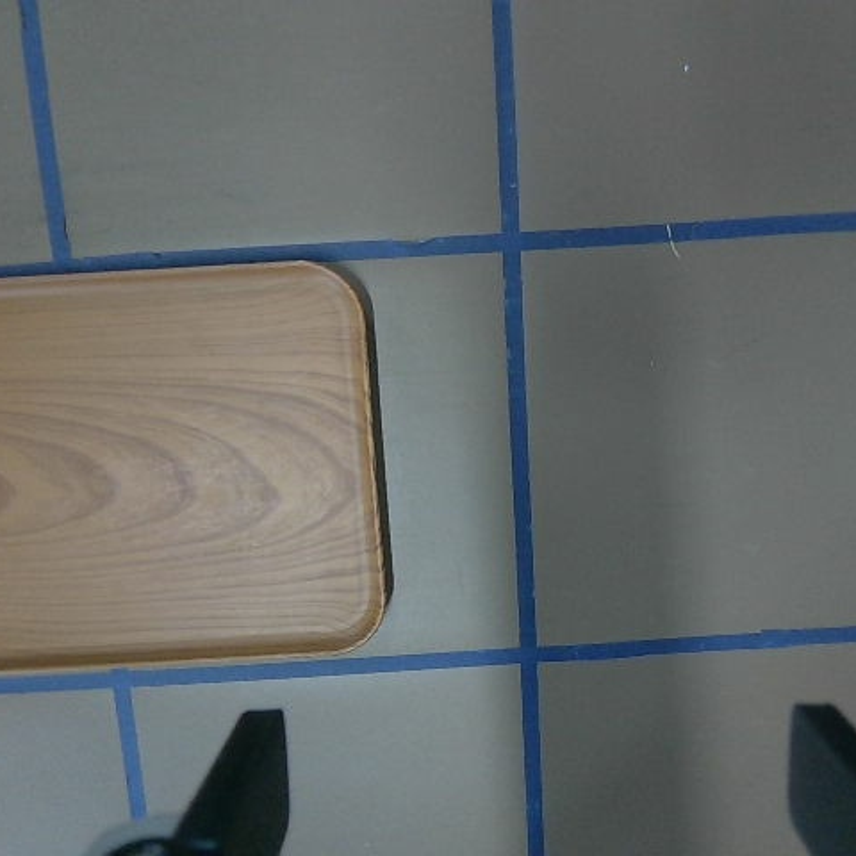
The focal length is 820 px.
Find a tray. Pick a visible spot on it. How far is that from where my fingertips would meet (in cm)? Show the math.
Where the fingertips would meet: pixel (532, 726), depth ~ 16.0 cm
Tray: pixel (127, 464), depth ~ 46.2 cm
Ahead = object depth - fingertip depth = 46.2 - 16.0 = 30.2 cm
Right of the fingertips ~ -20.4 cm
Down from the fingertips ~ -3.7 cm
Distance = sqrt(ahead**2 + right**2 + down**2) = sqrt(30.2**2 + (-20.4)**2 + (-3.7)**2) = 36.6 cm
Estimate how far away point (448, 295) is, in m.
0.450
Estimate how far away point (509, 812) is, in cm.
50.7
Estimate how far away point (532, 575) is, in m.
0.480
